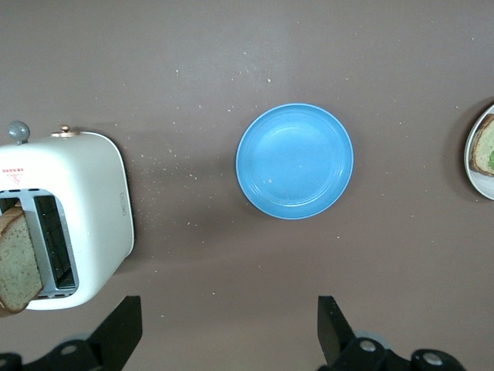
farther from lens, the bread slice at [21, 285] or the blue plate ... blue plate
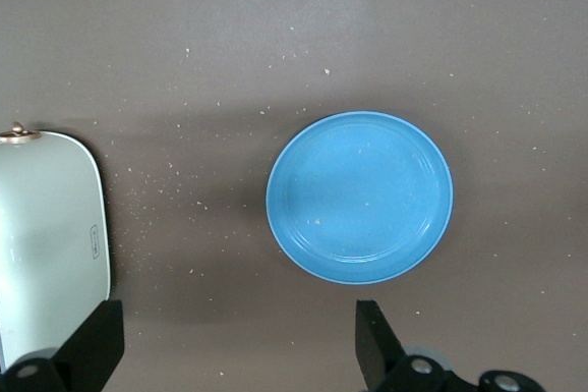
farther from lens, the blue plate or the toaster ... blue plate
